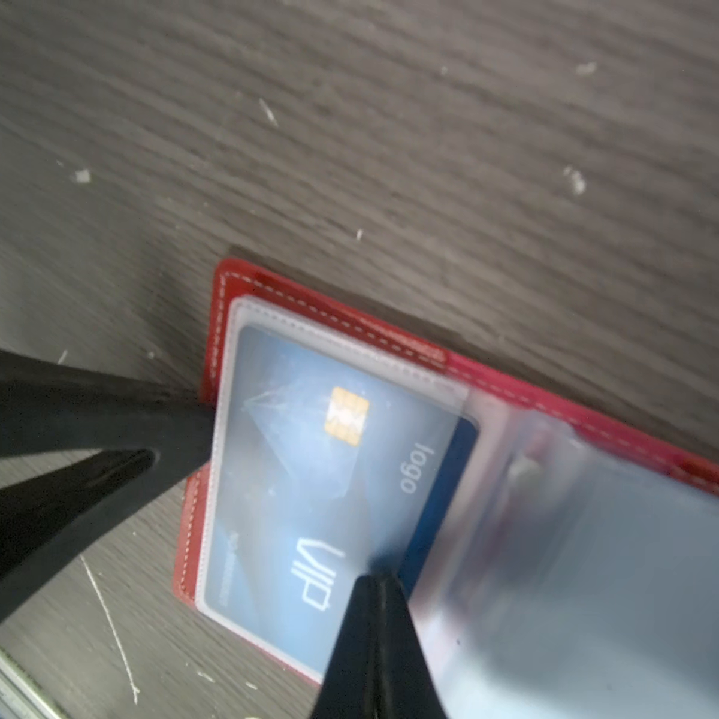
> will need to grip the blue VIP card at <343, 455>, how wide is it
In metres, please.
Maybe 0.06 metres.
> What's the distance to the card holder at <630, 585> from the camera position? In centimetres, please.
About 8 centimetres.
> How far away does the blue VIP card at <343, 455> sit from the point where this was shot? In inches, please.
About 4 inches from the camera.
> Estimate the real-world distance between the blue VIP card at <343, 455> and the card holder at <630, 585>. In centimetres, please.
The distance is about 6 centimetres.
